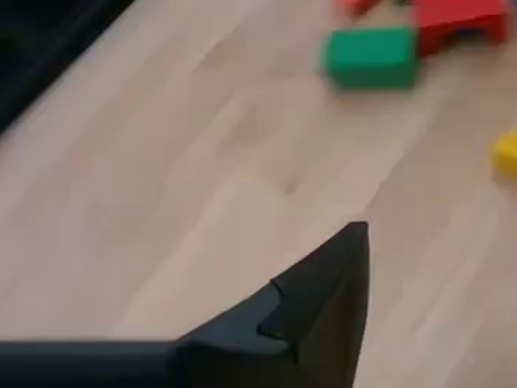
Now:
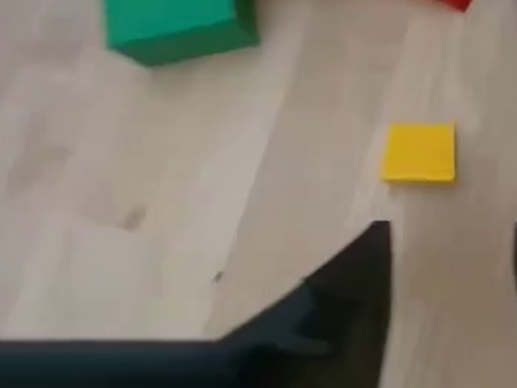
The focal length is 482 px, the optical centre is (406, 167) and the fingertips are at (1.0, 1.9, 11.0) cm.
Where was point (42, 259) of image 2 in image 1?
[220, 199]
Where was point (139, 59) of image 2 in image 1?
[338, 80]
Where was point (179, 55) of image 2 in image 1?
[363, 83]
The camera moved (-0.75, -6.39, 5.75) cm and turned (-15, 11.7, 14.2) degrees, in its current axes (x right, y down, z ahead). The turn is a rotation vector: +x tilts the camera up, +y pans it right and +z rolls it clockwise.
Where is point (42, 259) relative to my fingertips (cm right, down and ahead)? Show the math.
In image 1: (220, 199)
Lens distortion: small
With the camera's turn undone = (220, 199) rotated by (15, -11.7, -14.2) degrees = (94, 133)
Shift in y = 133 - 259 = -126 px
Pixels from centre = 133 - 167 = -34 px
Depth = (focal length × move down - pixels from centre × move ahead) / shift = (482 × (-6.39) - (-34) × 5.75) / (-126) = (-3079.98 - (-195.5)) / (-126) = -2884.48 / (-126) = 22.9 cm
Right of the camera ≈ -17.6 cm
Down from the camera ≈ 4.5 cm
From the fingertips = (right, down, depth) - fingertips = (-17.6, 4.5, 22.9) - (1.0, 1.9, 11.0) = (-18.6, 2.6, 11.9) cm
Would closing now pinch that exact spot? no
